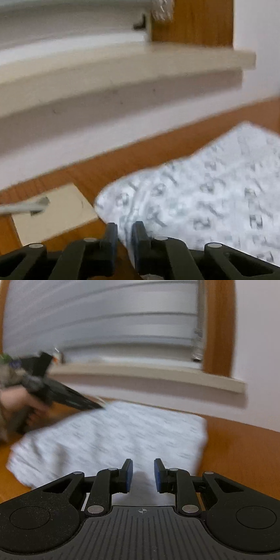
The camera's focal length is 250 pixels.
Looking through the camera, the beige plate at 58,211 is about 7.9 inches away.
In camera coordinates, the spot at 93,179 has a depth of 9.6 inches.
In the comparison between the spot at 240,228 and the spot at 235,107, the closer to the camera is the spot at 240,228.
